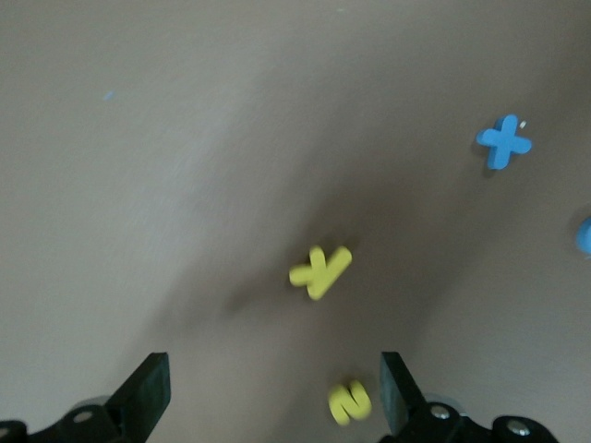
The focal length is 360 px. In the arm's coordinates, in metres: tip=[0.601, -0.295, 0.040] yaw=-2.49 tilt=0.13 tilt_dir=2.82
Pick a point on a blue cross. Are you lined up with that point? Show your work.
Blue cross: at (501, 138)
Where the gripper would land: (274, 313)
Error right in the image ~ 0.133 m
Error up in the image ~ 0.101 m
Image right, in the arm's axes = (cos(yaw), sin(yaw)) = (cos(-2.49), sin(-2.49)) = (-0.795, -0.606)
Image up, in the arm's axes = (-sin(yaw), cos(yaw)) = (0.606, -0.795)
Move = error right * image right + error up * image up = 0.133 * (-0.795, -0.606) + 0.101 * (0.606, -0.795) = (-0.045, -0.161) m
Target = tip + move = (0.601, -0.295) + (-0.045, -0.161) = (0.556, -0.456) m
Distance to move = sqrt((-0.045)**2 + (-0.161)**2) = 0.167 m
Lined up (within 0.02 m)? 0.167 >= 0.02, so no
